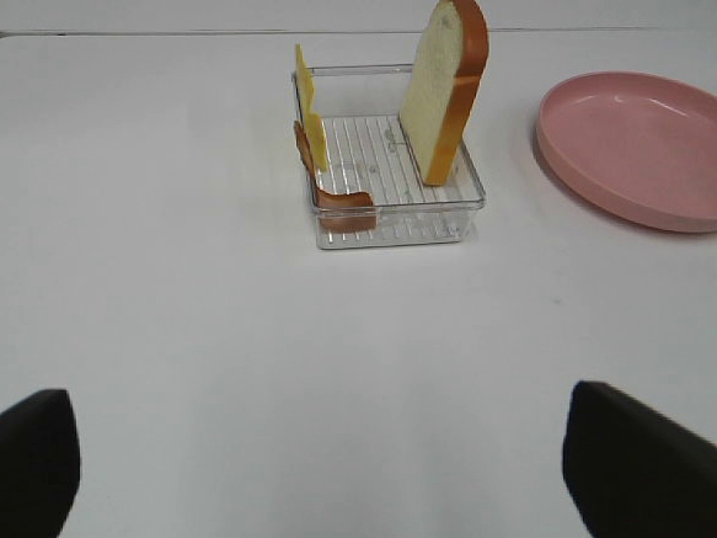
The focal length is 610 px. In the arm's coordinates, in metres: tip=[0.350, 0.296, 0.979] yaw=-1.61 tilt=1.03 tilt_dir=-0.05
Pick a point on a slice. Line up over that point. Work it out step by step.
Slice: pixel (450, 58)
Going straight down, the gripper lands: below the image
Gap right in the image ≈ 0.107 m
Gap up in the image ≈ 0.366 m
Image right, in the arm's axes = (cos(yaw), sin(yaw)) = (cos(-1.61), sin(-1.61)) = (-0.039, -0.999)
Image up, in the arm's axes = (-sin(yaw), cos(yaw)) = (0.999, -0.039)
Move = gap right × image right + gap up × image up = 0.107 × (-0.039, -0.999) + 0.366 × (0.999, -0.039) = (0.361, -0.121) m
Target = tip + move = (0.350, 0.296) + (0.361, -0.121) = (0.711, 0.175) m
Distance to move = √(0.361² + (-0.121)²) = 0.381 m
Lined up before moving (within 0.02 m)? 0.381 ≥ 0.02, so no
